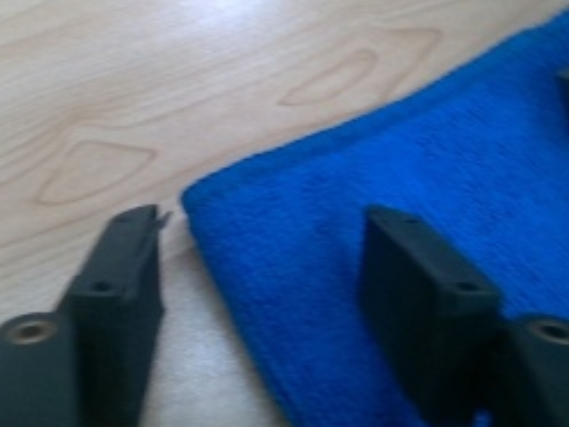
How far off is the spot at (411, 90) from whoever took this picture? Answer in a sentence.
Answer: The spot at (411, 90) sits 5.9 inches from the camera.
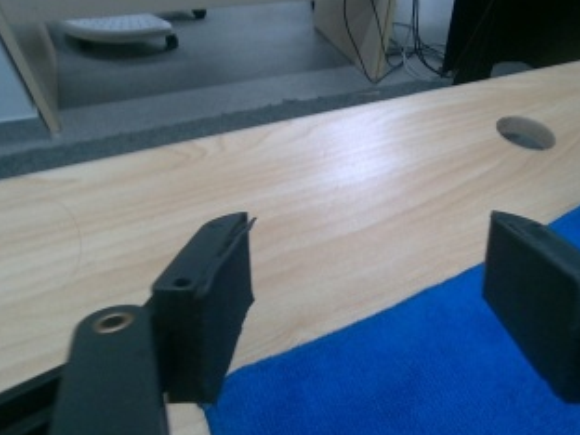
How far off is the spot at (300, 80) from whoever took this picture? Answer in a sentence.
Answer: The spot at (300, 80) sits 60.7 inches from the camera.
